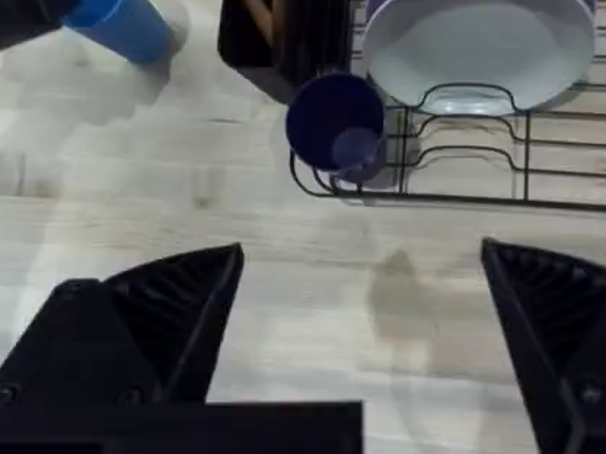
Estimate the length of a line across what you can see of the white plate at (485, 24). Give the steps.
Actual span ≈ 17.0 cm
Edges: (364, 39), (593, 39)
Span in pixels = 593 − 364 = 229 px
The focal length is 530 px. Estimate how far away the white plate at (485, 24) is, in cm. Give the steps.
Distance = focal length × actual span ÷ span in pixels = 530 × 17.0 ÷ 229 = 39.3 cm
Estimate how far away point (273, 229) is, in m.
0.51
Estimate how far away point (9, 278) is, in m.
0.54
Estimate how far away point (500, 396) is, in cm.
46.5
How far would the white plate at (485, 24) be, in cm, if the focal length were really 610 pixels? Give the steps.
Distance = focal length × actual span ÷ span in pixels = 610 × 17.0 ÷ 229 = 45.3 cm
